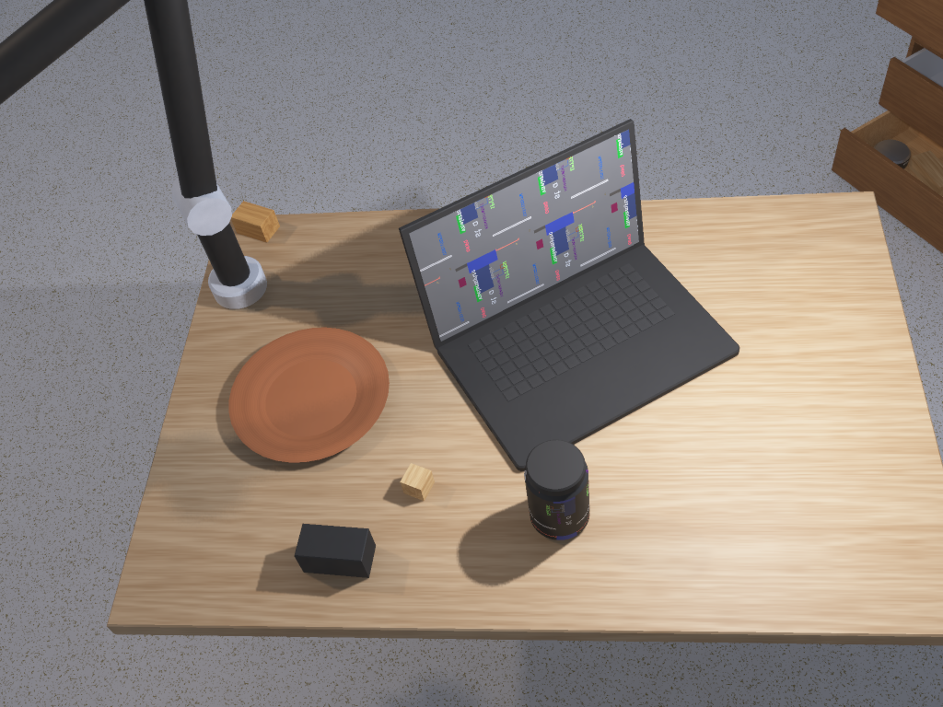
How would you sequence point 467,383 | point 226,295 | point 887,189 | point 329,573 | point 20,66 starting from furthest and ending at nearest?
point 887,189 → point 226,295 → point 467,383 → point 329,573 → point 20,66

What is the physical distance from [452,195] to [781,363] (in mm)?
1366

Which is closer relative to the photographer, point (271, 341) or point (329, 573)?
point (329, 573)

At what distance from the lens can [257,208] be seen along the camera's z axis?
155.4 cm

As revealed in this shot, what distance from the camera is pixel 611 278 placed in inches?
56.14

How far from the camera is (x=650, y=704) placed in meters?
1.747

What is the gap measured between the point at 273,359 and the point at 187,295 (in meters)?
1.122

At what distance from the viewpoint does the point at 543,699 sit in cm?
177.3

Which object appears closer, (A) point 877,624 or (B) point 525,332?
(A) point 877,624

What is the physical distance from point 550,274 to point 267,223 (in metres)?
0.454

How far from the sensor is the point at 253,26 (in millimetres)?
3075

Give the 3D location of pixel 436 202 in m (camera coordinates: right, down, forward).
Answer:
(-0.089, -0.381, 2.537)

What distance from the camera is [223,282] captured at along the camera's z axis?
1.463 metres

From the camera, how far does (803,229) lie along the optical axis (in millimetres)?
1456

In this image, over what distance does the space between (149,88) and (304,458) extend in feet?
6.618

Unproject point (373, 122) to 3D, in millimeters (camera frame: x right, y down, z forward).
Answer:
(-267, -628, 2745)

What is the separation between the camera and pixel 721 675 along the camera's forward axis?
1.763 m
